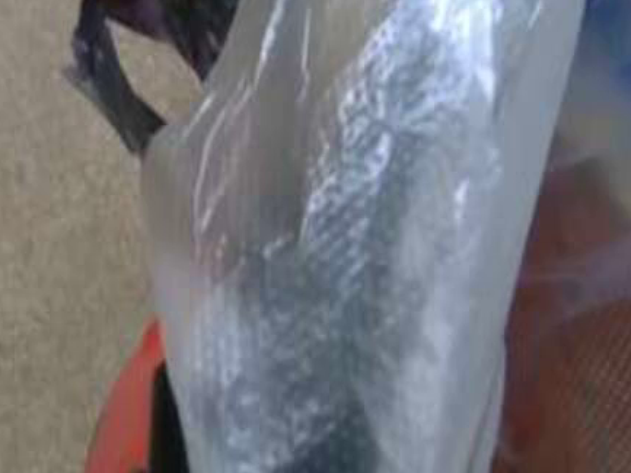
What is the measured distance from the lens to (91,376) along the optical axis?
1.555 feet

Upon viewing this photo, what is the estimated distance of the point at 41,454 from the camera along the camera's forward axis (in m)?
0.44

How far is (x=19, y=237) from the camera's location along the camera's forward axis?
0.50 metres

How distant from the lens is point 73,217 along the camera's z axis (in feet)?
1.71

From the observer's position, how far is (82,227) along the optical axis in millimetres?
520

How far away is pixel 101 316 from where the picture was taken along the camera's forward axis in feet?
1.62

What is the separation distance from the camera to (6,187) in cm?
51.0

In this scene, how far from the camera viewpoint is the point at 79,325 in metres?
0.49
